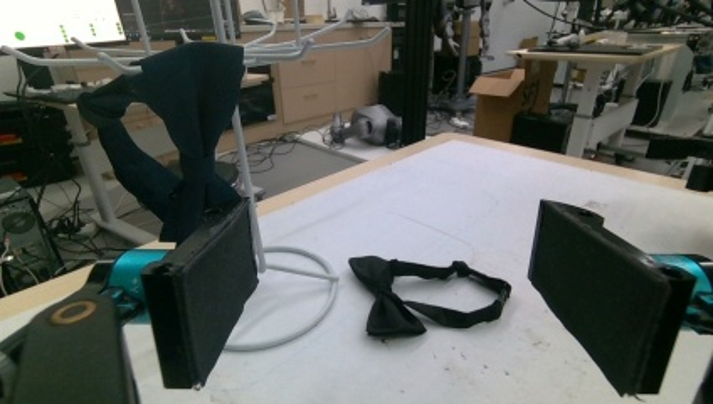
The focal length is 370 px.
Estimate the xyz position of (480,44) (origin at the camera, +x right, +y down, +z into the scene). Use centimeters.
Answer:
(120.6, -153.8, 355.9)

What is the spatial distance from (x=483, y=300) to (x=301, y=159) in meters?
2.342

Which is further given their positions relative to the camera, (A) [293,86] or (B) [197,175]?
(A) [293,86]

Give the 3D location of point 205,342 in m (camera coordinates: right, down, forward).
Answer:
(-0.029, 0.027, 0.071)

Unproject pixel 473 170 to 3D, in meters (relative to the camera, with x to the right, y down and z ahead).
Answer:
(0.188, -0.050, 0.589)

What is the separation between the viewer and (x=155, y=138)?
5.796 ft

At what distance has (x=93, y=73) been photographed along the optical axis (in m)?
1.977

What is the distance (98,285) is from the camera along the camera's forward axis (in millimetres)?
75

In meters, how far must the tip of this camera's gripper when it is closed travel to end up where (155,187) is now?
0.160

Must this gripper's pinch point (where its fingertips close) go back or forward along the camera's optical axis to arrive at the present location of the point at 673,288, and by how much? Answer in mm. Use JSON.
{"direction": "back", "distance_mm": 55}

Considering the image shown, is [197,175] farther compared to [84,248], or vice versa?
[84,248]

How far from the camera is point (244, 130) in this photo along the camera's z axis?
281.2 cm

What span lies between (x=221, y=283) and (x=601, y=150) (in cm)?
279.6

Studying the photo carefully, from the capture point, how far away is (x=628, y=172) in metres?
0.615

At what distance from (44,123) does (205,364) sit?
2.752 metres

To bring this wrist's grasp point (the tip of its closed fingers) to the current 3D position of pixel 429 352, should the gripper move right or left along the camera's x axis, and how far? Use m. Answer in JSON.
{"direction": "right", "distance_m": 0.044}

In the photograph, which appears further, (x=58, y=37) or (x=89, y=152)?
(x=89, y=152)

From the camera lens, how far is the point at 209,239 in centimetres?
7.5

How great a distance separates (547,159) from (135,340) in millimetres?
689

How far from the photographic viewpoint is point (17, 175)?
83.09 inches

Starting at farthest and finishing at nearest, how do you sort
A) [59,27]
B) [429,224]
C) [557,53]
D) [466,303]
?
[557,53], [59,27], [429,224], [466,303]

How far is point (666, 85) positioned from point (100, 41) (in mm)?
3553

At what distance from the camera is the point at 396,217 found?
17.86 inches

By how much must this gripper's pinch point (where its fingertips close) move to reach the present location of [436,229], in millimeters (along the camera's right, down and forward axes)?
(83, 25, 314)

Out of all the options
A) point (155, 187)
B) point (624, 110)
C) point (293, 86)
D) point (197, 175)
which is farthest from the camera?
point (293, 86)

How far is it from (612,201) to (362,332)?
1.320ft

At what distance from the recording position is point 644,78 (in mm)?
2689
